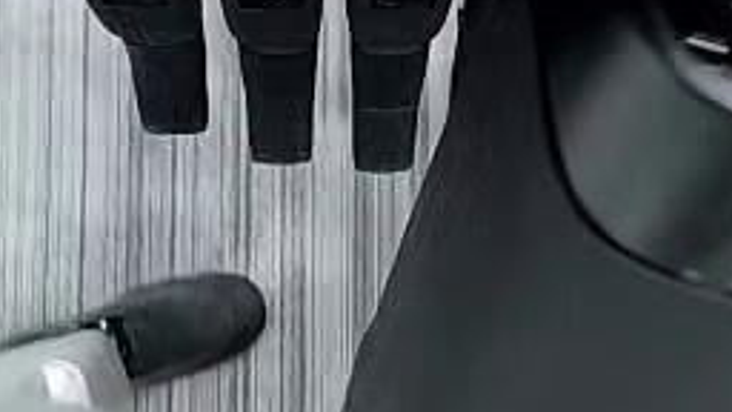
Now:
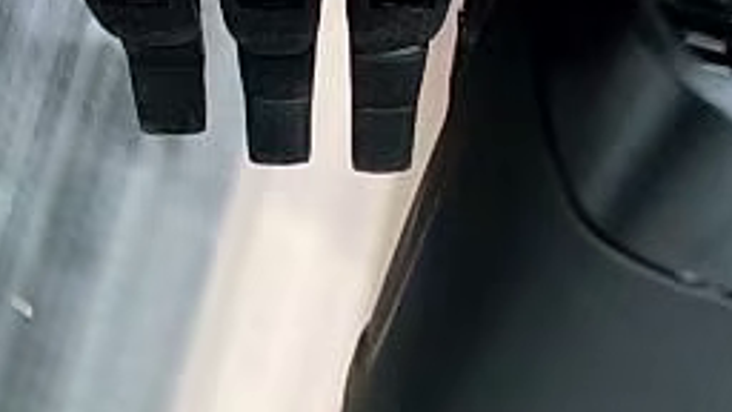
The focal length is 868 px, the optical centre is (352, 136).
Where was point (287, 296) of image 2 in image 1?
hidden
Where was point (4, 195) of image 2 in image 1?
hidden
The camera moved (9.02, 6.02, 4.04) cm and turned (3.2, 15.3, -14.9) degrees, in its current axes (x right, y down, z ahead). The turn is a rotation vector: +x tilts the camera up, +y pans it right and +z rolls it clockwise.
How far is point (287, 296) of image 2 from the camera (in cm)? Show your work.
Same point in image 1: hidden, so can't triangulate
Depth by eye ~ 73.1 cm
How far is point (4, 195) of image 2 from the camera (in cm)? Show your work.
Same point in image 1: hidden, so can't triangulate
Depth by eye ~ 62.7 cm
